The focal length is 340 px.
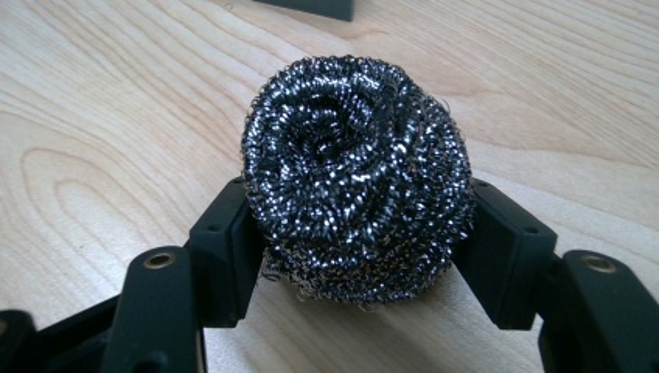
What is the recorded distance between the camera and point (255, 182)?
0.225 ft

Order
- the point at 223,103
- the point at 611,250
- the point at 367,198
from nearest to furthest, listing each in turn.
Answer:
the point at 367,198, the point at 611,250, the point at 223,103

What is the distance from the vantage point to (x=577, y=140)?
0.123 meters

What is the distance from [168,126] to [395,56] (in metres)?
0.095

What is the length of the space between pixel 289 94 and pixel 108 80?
0.113 m

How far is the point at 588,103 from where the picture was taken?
12.8 cm

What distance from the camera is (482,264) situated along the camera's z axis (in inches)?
3.09

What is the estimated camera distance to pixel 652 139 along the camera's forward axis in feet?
0.401

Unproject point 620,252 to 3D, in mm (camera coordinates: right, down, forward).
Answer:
(94, 21, 108)

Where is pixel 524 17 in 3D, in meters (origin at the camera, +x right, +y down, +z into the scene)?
(0.085, -0.073, 0.145)

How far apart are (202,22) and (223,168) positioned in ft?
0.244

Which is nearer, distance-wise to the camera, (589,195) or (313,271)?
(313,271)

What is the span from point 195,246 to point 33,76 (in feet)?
0.450

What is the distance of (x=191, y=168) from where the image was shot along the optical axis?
124mm

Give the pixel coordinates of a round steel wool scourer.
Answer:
(358, 156)

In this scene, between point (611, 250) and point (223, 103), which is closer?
point (611, 250)

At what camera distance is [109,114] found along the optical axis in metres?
0.134

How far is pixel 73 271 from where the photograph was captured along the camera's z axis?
0.112 meters
